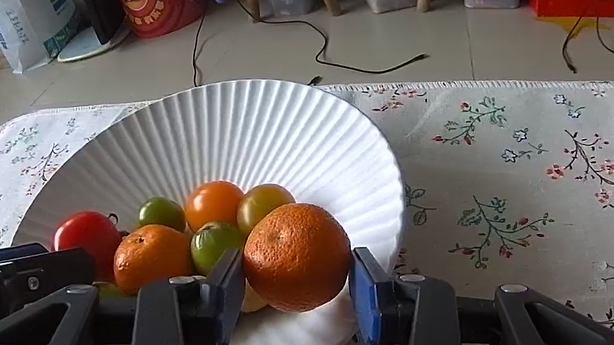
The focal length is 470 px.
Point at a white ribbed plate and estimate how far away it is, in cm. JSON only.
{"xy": [249, 134], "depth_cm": 26.7}
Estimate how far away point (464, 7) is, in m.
1.043
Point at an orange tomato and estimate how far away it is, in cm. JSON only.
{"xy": [214, 201], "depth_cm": 22.1}
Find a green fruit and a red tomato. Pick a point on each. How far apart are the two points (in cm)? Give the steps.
Green fruit: pixel (207, 240), depth ≈ 19.9 cm
Red tomato: pixel (92, 232), depth ≈ 20.9 cm
Difference across the image ≈ 6.0 cm
Depth difference = 20.9 - 19.9 = 1.0 cm
Straight-line distance = √(difference across the image² + depth difference²) = √(6.0² + 1.0²) = 6.1 cm
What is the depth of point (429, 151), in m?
0.261
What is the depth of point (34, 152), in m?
0.365
